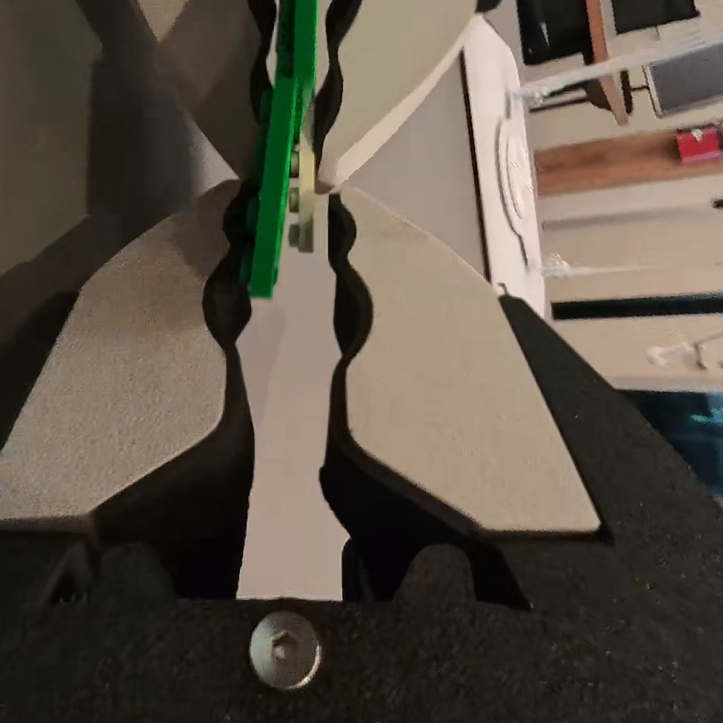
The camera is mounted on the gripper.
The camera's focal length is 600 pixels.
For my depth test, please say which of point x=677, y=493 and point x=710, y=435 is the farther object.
point x=710, y=435
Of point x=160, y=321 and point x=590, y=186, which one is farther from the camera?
point x=590, y=186
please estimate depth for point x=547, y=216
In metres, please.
3.675 m
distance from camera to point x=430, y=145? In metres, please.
0.295 m
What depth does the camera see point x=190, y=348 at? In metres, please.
0.083 m
